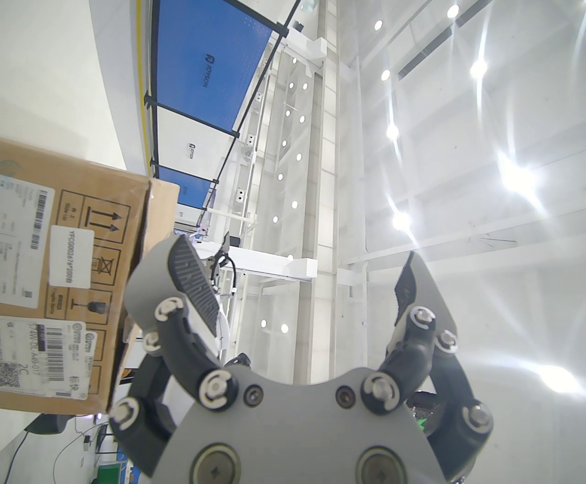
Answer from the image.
- Now find how far the surface at (246, 347) is from the surface at (85, 169).
- 7.33 m
- How far off is the surface at (62, 272) from whoever took this picture?
- 0.16 m
- Along the viewing direction, how far away is the surface at (165, 51)?
- 1.99 m
- Camera distance of the surface at (246, 347)?
- 6.56 m
- The surface at (85, 169) closer than the surface at (460, 225)? Yes or no?
- yes
